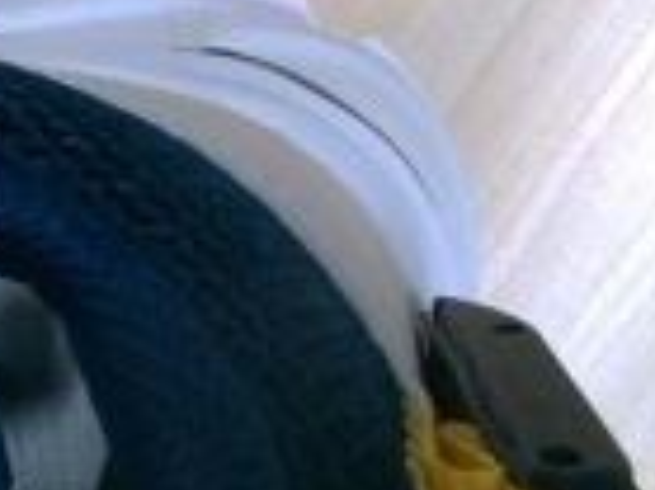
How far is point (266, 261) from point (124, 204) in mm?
11

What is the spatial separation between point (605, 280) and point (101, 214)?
146 millimetres

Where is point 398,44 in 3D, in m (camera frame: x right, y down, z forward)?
(0.012, -0.034, 0.181)

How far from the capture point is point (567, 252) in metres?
0.198

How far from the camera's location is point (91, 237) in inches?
2.80

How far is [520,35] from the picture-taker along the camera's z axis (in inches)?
7.32

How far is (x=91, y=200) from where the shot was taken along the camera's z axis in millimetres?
72

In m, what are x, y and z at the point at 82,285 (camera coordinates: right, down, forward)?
(-0.017, 0.003, 0.071)

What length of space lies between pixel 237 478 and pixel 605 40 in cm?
14.3

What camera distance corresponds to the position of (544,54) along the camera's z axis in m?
0.188

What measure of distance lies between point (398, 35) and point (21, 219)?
12.0 centimetres

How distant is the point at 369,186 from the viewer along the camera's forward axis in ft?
0.489

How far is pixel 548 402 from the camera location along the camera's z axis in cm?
9.3

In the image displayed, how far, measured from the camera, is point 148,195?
7.4 cm

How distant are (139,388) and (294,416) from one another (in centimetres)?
1.1

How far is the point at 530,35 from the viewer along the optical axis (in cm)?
18.6

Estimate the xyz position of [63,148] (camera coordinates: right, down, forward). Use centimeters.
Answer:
(-1.9, -0.7, 7.4)
